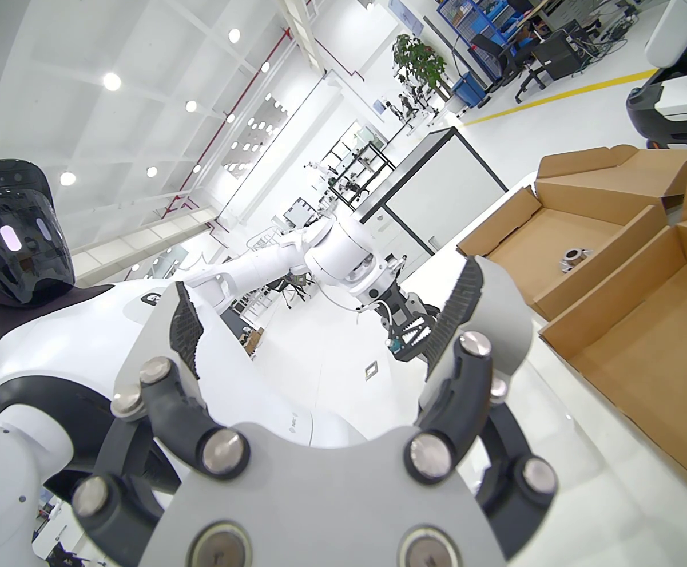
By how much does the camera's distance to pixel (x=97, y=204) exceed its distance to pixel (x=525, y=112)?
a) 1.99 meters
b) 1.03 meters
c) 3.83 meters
b)
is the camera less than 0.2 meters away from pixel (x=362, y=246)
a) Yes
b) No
b)
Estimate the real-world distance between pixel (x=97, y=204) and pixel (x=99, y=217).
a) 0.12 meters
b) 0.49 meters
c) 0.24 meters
c)
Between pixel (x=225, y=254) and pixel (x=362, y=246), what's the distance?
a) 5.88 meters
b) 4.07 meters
a)
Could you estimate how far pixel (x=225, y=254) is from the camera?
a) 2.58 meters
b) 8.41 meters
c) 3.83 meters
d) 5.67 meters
d)
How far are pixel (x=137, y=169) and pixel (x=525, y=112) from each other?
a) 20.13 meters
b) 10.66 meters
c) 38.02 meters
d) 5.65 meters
d)
